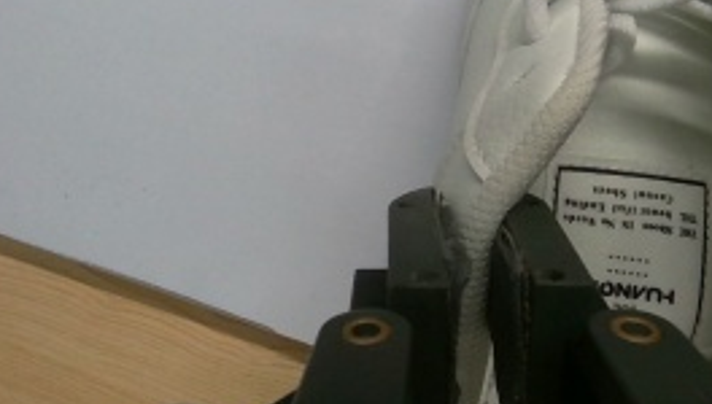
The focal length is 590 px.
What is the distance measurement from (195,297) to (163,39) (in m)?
0.108

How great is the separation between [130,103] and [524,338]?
199 mm

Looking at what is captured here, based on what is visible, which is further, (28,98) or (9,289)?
(28,98)

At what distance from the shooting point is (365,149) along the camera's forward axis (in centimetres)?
21.3

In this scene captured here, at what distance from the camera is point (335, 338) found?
0.229ft

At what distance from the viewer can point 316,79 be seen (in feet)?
0.742

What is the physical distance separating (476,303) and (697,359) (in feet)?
0.121

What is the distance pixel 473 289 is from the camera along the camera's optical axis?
94 mm

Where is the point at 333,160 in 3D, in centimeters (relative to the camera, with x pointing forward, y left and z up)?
(21.3, 0.8, 1.5)

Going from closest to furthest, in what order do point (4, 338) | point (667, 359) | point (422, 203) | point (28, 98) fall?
1. point (667, 359)
2. point (422, 203)
3. point (4, 338)
4. point (28, 98)

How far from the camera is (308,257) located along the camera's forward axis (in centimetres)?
20.1

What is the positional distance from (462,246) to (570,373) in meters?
0.028

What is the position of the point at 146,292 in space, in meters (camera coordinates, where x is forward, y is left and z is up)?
(0.205, 0.070, -0.030)

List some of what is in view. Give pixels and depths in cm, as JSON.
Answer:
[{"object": "white sneaker", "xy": [664, 230], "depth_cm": 11.4}]

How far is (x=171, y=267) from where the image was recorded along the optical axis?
0.207 meters

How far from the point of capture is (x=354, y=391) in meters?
0.061

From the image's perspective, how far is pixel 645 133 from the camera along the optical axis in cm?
11.7

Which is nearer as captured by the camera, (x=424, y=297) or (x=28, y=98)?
(x=424, y=297)
